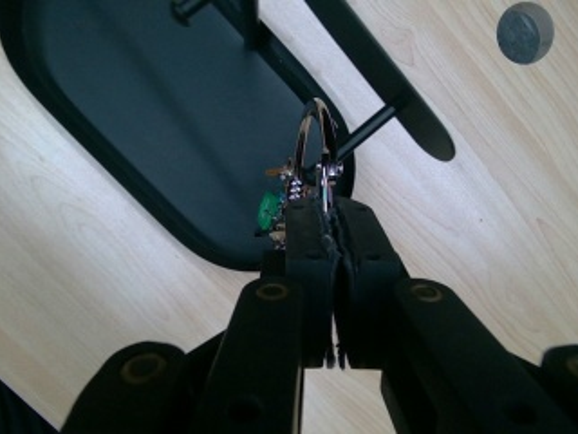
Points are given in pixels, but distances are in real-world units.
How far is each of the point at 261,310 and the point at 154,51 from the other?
11.63 inches

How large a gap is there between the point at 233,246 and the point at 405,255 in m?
0.146

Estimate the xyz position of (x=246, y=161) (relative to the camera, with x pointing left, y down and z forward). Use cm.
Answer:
(3.4, -4.5, 32.0)

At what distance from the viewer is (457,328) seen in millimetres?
64

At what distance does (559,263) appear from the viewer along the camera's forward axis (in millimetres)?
346

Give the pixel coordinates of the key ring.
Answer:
(315, 150)

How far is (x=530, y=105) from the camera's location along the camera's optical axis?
0.330 metres

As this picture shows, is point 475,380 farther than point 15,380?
No

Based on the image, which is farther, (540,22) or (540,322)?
(540,322)

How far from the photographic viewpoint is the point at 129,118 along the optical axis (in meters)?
0.311

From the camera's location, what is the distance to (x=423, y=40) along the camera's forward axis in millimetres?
320

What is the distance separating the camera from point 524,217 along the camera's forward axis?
340 mm

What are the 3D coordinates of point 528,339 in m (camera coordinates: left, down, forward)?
(-0.218, 0.111, 0.352)

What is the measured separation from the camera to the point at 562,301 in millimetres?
350

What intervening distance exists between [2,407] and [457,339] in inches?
17.14

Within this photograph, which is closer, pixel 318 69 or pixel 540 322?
pixel 318 69

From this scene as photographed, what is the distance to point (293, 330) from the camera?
64 millimetres

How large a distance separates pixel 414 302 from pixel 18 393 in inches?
14.99
